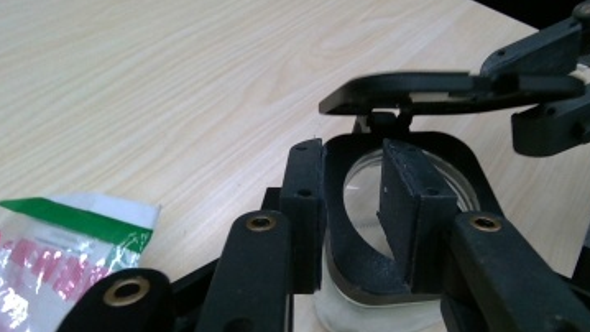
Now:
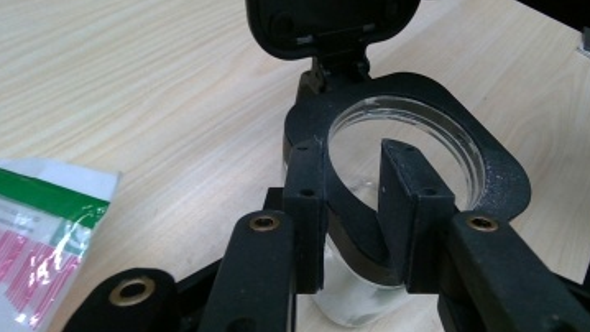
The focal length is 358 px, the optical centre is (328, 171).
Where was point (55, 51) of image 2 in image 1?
[89, 92]
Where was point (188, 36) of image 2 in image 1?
[204, 71]
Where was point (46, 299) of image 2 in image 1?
hidden
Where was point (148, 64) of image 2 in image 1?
[170, 99]
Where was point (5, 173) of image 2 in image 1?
[64, 207]
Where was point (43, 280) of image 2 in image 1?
hidden
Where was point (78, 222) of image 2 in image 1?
[126, 247]
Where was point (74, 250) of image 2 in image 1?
hidden
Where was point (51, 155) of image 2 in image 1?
[93, 186]
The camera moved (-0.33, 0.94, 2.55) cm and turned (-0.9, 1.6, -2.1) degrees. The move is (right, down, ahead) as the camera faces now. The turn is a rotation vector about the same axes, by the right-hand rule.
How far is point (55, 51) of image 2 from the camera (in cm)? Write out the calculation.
Same point in image 1: (89, 92)
Lens distortion: small
Without the rotation = (89, 92) rotated by (0.9, -1.6, 2.1) degrees = (77, 75)
Disparity in y = 75 - 51 = 24 px
Pixels from centre = 75 - 171 = -96 px
Depth = (focal length * move down - pixels from centre * move ahead) / disparity = (358 * 0.94 - (-96) * 2.55) / 24 = (336.52 - (-244.8)) / 24 = 581.32 / 24 = 24.2 cm
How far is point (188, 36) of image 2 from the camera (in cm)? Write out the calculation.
Same point in image 1: (204, 71)
Lens distortion: small
Without the rotation = (204, 71) rotated by (0.9, -1.6, 2.1) degrees = (196, 59)
Disparity in y = 59 - 36 = 23 px
Pixels from centre = 59 - 171 = -112 px
Depth = (focal length * move down - pixels from centre * move ahead) / disparity = (358 * 0.94 - (-112) * 2.55) / 23 = (336.52 - (-285.6)) / 23 = 622.12 / 23 = 27.0 cm
